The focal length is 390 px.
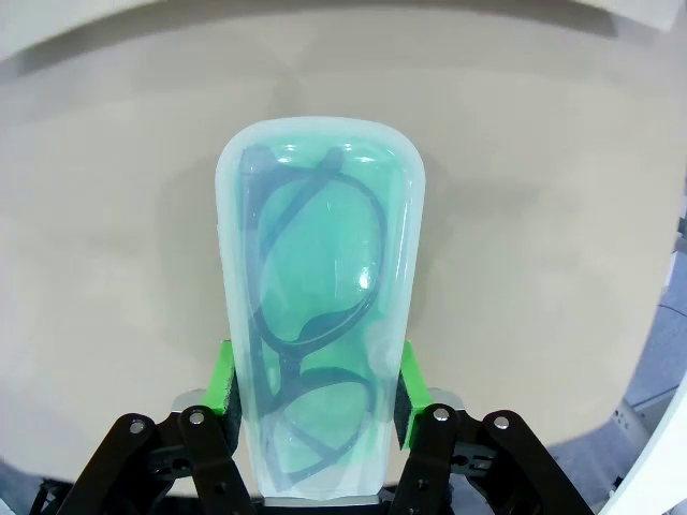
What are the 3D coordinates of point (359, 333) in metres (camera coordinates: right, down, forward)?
(0.005, 0.022, 0.122)

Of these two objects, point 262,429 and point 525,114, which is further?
point 525,114

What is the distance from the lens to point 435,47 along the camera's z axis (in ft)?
0.475

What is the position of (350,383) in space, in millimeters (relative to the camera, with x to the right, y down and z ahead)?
(2, 39, 125)

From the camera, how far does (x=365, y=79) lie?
5.86 inches

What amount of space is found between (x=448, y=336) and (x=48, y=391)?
266 mm

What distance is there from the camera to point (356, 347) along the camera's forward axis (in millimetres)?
123

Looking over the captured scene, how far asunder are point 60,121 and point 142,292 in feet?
0.315

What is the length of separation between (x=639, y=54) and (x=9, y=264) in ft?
1.239

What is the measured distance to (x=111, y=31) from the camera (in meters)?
0.125

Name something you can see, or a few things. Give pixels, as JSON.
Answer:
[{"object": "mint green case", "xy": [317, 268]}]

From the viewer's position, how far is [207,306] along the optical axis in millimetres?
187

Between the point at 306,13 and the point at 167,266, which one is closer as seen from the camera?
the point at 306,13

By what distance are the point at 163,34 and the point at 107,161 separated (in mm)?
62

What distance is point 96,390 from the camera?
0.670 ft

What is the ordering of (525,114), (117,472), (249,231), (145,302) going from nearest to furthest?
1. (117,472)
2. (249,231)
3. (525,114)
4. (145,302)

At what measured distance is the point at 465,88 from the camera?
153 millimetres

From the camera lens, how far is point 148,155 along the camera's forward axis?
152 millimetres
